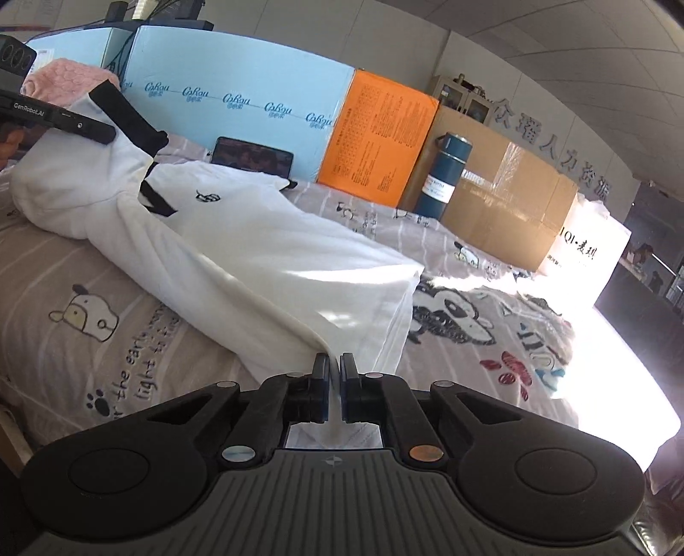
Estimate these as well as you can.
The camera is separated from point (556,327) by 0.44m.
The camera is separated from point (116,330) by 0.18m.
Point (163,377) is at a depth of 0.17m.
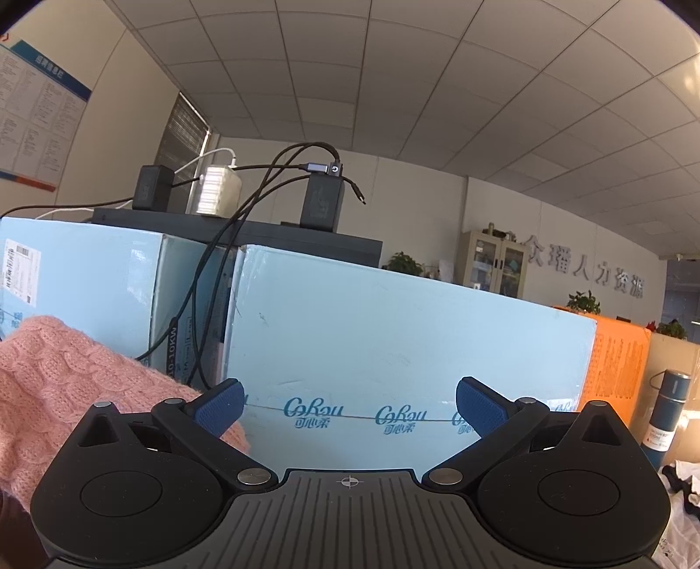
The camera is separated from point (292,191) by 3.83m.
The camera is separated from point (491,123) by 2.44m.
Point (591,177) is at a depth of 2.68m.
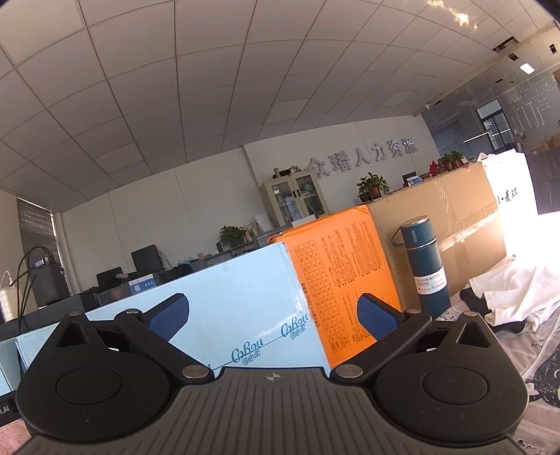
The camera is separated from point (247,19) by 1.52m.
The camera is separated from point (59,237) by 3.20m.
Point (68,188) is at a depth of 2.82m.
